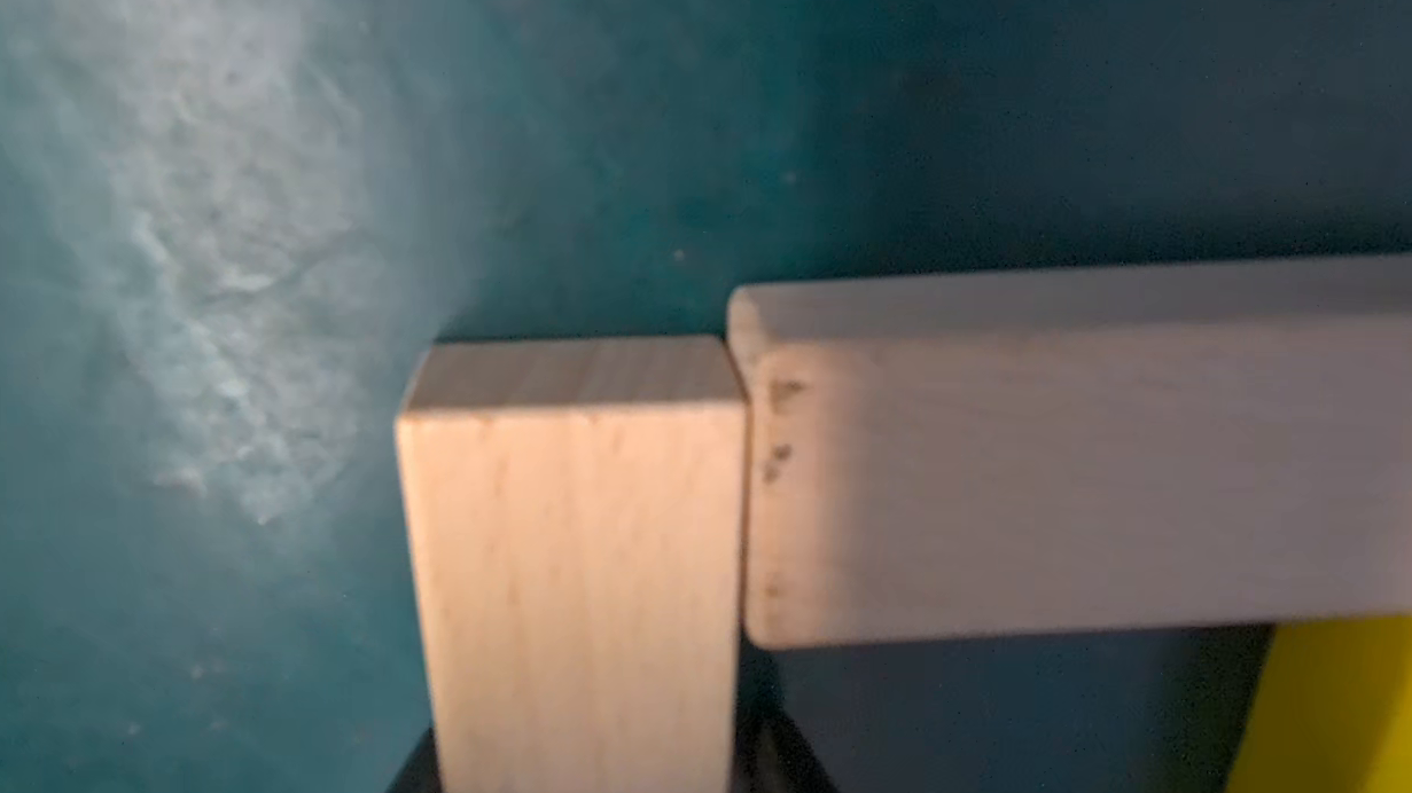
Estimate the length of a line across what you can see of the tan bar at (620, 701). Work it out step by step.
Actual size ≈ 2.9 cm
Endpoints: (431, 701), (733, 701)
Apparent size = 733 - 431 = 302 px
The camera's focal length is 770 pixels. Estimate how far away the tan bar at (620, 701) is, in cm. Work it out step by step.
Depth = focal length × actual size / apparent size = 770 × 2.9 / 302 = 7.4 cm
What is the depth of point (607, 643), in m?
0.071
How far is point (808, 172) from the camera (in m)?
0.072
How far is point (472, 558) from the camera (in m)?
0.069
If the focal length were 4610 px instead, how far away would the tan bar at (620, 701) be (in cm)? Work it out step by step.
Depth = focal length × actual size / apparent size = 4610 × 2.9 / 302 = 44.3 cm
